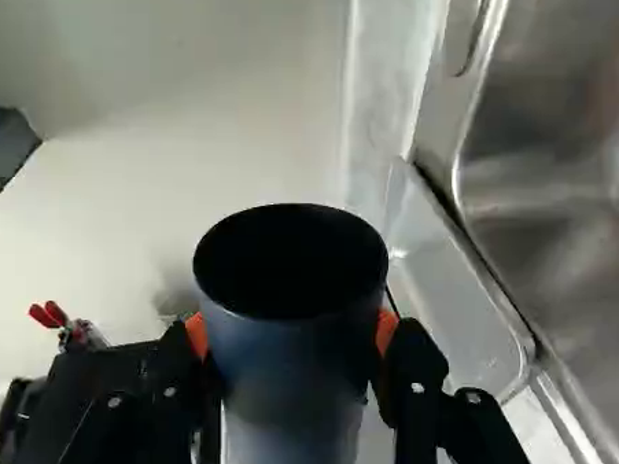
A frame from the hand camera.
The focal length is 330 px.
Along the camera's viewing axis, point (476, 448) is 0.11 meters out.
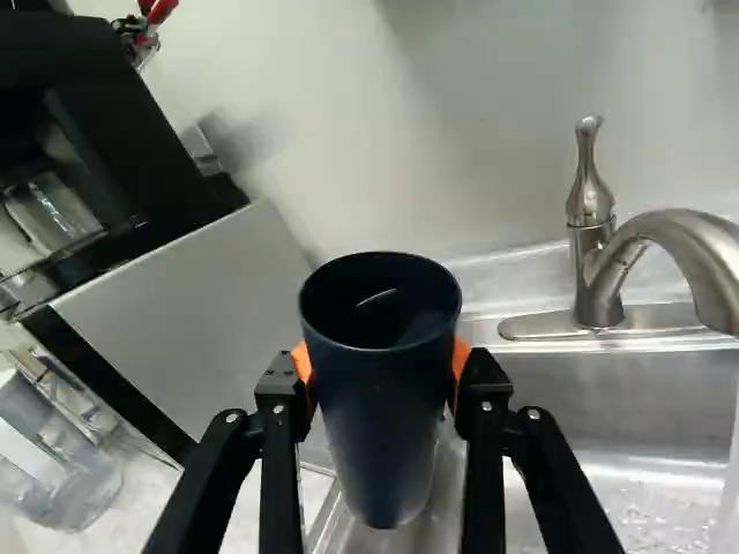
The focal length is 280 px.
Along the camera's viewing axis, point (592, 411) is 0.40 meters out.
